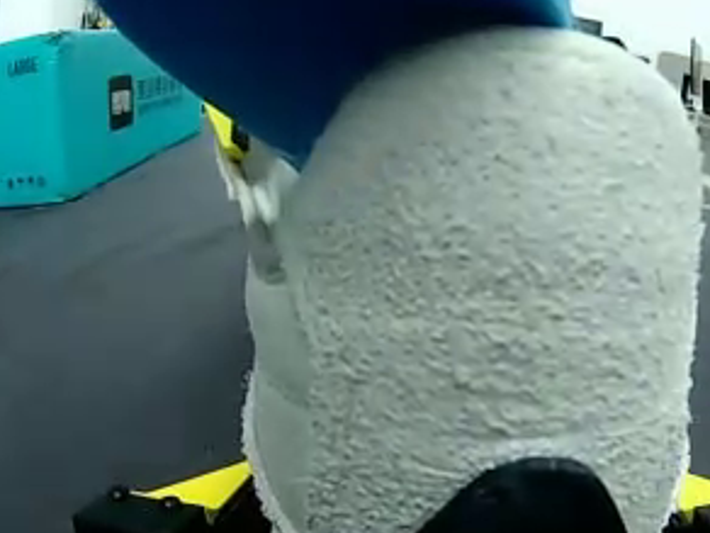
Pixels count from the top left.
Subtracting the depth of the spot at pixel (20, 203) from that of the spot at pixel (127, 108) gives 101 mm.
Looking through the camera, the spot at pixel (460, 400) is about 55 mm away.
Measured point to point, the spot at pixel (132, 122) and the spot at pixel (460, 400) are 582 mm apart.
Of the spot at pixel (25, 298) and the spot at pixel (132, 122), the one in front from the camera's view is the spot at pixel (25, 298).
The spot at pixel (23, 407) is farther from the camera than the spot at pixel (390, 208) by 109 mm.
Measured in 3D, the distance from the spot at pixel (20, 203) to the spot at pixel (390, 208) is 497 mm.
